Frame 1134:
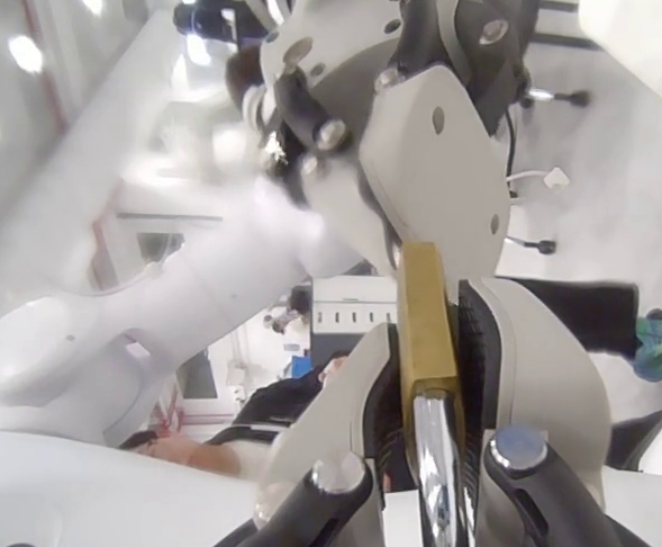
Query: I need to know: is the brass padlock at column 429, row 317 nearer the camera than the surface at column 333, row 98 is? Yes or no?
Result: Yes
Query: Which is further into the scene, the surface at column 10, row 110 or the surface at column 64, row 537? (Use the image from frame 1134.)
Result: The surface at column 10, row 110
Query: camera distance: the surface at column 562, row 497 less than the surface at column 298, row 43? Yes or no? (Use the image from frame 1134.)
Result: Yes
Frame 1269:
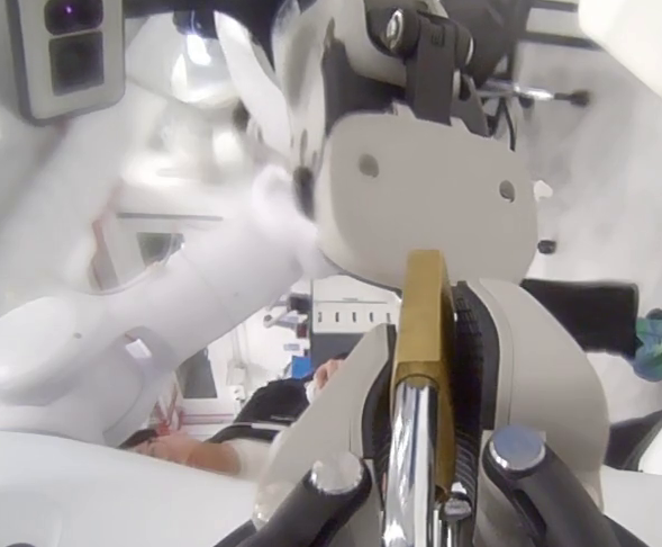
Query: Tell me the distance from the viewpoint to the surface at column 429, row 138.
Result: 14 cm
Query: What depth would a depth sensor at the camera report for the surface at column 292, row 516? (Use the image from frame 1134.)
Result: 8 cm
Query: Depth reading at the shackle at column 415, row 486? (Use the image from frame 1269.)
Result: 8 cm
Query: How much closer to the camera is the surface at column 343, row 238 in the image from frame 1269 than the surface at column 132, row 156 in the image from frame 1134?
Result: 457 cm
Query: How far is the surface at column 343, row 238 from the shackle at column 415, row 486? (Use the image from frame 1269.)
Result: 7 cm
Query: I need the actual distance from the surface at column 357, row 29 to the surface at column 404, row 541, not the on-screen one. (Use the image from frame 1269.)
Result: 14 cm
